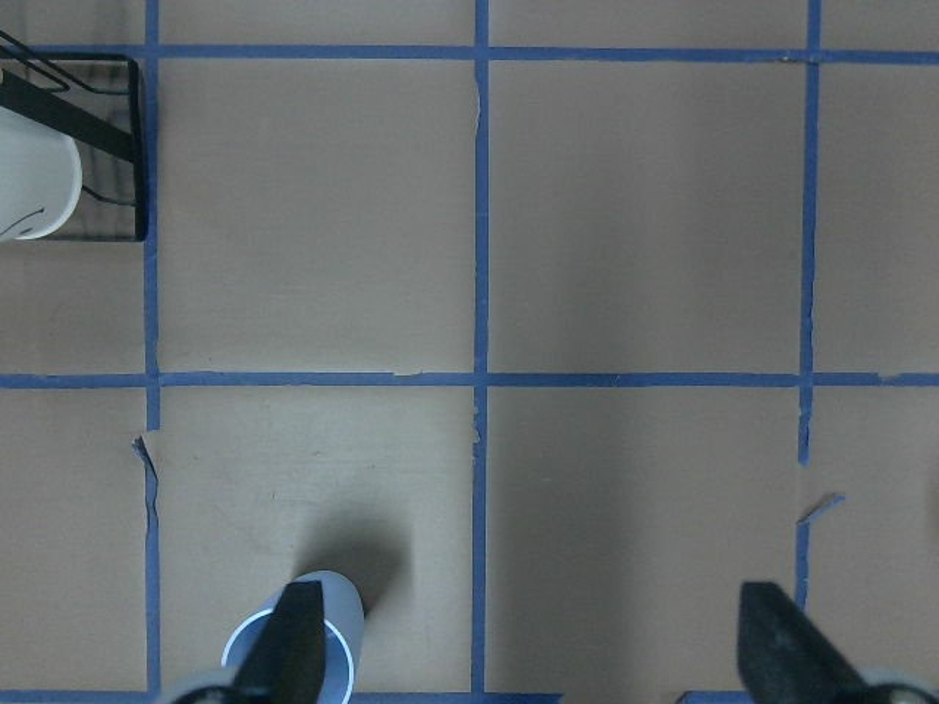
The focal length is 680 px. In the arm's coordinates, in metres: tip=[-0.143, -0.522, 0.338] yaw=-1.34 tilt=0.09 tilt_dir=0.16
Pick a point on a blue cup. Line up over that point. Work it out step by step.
Blue cup: at (339, 606)
Going straight down, the gripper lands at: (488, 422)
Offset right in the picture: about -0.101 m
Offset up in the picture: about -0.116 m
Picture right, in the arm's axes = (cos(yaw), sin(yaw)) = (cos(-1.34), sin(-1.34)) = (0.229, -0.973)
Picture up, in the arm's axes = (-sin(yaw), cos(yaw)) = (0.973, 0.229)
Move = offset right * picture right + offset up * picture up = -0.101 * (0.229, -0.973) + (-0.116) * (0.973, 0.229) = (-0.136, 0.072) m
Target = tip + move = (-0.143, -0.522) + (-0.136, 0.072) = (-0.279, -0.450) m
Distance to move = sqrt((-0.136)^2 + 0.072^2) = 0.154 m
Lined up already (within 0.02 m)? 0.154 >= 0.02, so no
